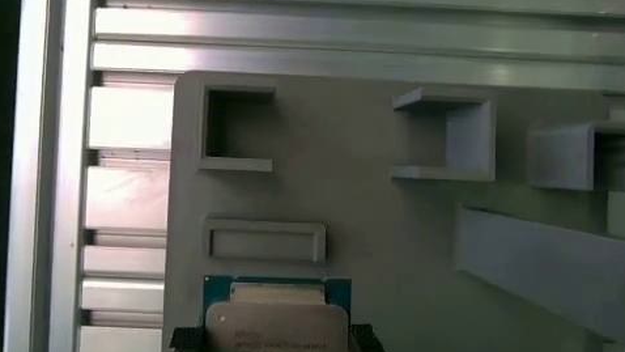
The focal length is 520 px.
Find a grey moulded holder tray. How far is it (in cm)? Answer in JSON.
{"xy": [466, 111], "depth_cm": 23.4}
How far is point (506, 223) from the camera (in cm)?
21.1
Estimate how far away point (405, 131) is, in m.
0.256
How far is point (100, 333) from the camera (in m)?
0.258
